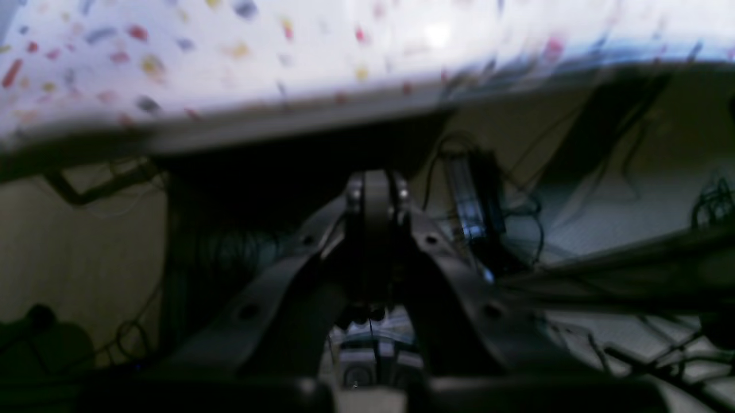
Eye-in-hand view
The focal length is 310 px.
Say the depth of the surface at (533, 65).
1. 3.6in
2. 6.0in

2.

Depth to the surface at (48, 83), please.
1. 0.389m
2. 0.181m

2.

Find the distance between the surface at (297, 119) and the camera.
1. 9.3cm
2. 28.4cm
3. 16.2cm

3.

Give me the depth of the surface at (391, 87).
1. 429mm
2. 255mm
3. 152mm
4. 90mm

3.

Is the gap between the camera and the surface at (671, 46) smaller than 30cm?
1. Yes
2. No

1.

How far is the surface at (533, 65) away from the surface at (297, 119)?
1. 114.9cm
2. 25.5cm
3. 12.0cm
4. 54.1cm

3.

